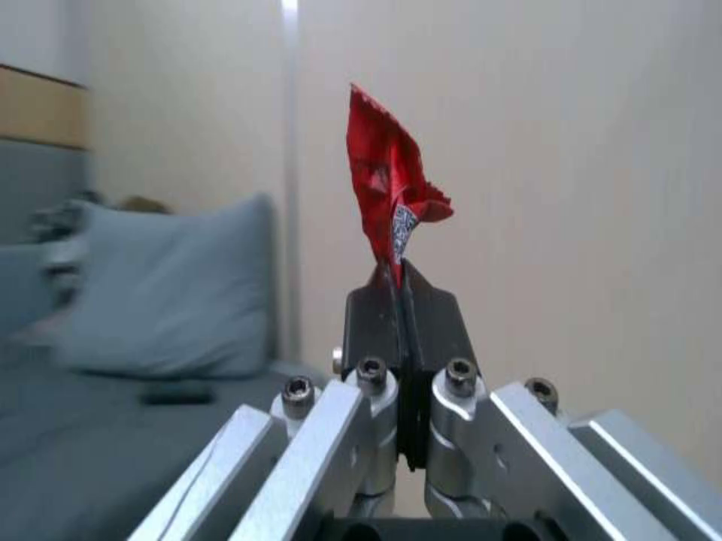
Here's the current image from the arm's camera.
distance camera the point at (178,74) 130.6 centimetres.
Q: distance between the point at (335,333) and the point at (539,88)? 68.8 centimetres.
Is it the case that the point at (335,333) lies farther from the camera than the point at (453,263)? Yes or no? Yes.
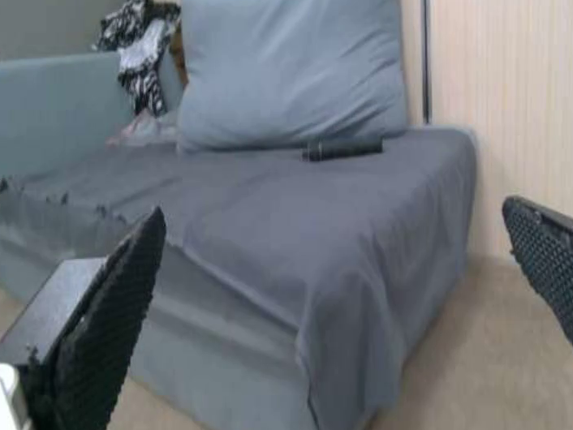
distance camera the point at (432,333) 87.5 centimetres.
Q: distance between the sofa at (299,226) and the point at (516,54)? 75.5 centimetres.
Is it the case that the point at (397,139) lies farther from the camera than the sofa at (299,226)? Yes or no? Yes.
